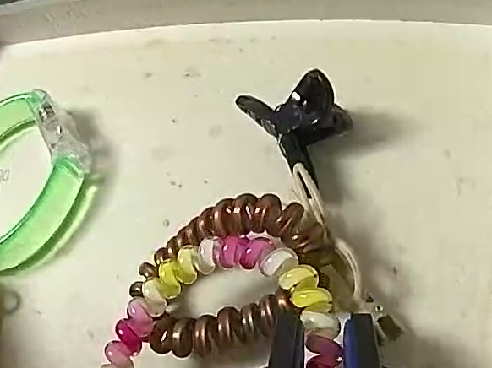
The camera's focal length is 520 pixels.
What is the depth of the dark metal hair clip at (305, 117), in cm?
15.9
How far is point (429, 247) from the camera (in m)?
0.147
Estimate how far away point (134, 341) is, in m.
0.128
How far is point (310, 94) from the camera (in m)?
0.153
